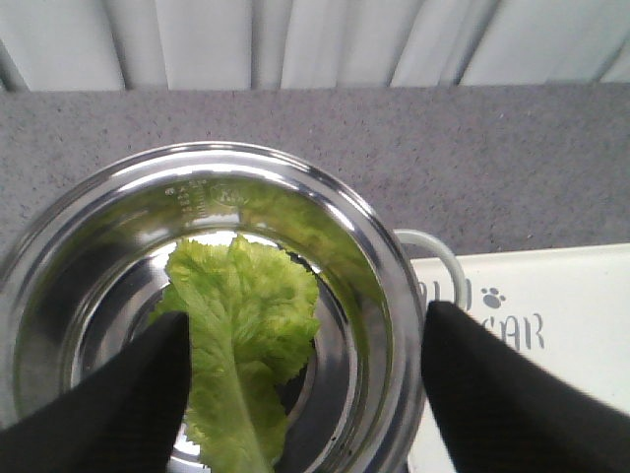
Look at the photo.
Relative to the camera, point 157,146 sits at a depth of 47.9 centimetres.
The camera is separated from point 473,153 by 51.3 centimetres.
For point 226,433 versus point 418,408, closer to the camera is point 418,408.
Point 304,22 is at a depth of 46.1 centimetres.
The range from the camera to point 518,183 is 49.6 centimetres.
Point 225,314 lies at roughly 33.0 centimetres from the camera.
